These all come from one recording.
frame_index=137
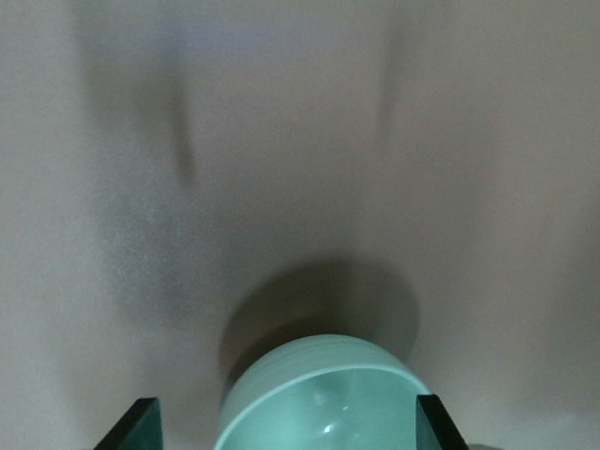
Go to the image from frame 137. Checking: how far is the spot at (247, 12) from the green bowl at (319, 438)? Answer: About 25.5cm
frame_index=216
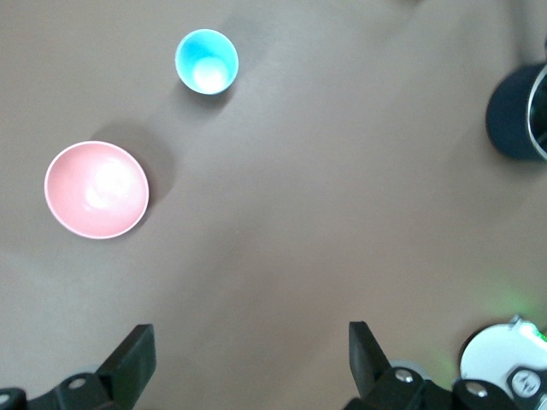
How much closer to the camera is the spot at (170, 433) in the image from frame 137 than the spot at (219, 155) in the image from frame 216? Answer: 23.2cm
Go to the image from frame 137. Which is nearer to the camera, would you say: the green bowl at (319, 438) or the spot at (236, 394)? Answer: The spot at (236, 394)
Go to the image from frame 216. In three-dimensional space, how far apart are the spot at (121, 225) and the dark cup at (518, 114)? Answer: About 61.4cm
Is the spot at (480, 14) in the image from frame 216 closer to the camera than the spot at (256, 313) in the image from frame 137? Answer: Nope
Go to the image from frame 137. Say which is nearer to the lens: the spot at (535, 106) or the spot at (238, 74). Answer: The spot at (238, 74)
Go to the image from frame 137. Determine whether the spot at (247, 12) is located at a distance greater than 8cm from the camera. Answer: Yep
